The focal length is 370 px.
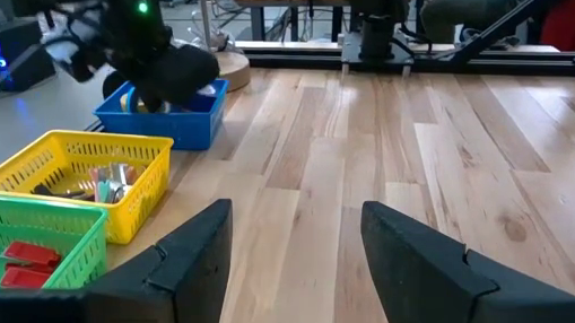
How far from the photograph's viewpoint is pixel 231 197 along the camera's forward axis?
0.386m

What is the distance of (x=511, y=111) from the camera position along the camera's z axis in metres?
0.539

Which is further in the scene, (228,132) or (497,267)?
(228,132)

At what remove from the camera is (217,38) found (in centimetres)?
68.4

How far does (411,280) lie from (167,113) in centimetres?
39.5

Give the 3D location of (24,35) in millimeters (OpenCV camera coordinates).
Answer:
(-2072, -991, 2729)

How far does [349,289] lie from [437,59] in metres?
0.521

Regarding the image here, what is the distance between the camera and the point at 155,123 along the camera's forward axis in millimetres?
434

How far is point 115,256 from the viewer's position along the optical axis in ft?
1.032

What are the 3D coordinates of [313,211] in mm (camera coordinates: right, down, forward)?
(25, 50, 365)

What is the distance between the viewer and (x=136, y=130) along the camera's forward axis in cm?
44.1

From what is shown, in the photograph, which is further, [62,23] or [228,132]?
[228,132]

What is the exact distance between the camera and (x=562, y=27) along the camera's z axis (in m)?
2.117

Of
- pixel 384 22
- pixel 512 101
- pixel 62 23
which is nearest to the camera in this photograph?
pixel 62 23

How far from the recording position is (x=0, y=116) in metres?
2.405

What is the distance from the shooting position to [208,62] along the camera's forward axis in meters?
0.345

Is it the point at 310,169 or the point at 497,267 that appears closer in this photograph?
the point at 497,267

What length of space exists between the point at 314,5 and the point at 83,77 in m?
1.429

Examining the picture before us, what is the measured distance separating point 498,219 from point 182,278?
1.186 ft

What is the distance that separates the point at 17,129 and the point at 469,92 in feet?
8.564

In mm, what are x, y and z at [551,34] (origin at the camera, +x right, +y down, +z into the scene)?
(1503, -725, 2157)

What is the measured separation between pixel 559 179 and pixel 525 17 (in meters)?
0.342

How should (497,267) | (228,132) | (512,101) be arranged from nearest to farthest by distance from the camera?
(497,267) < (228,132) < (512,101)
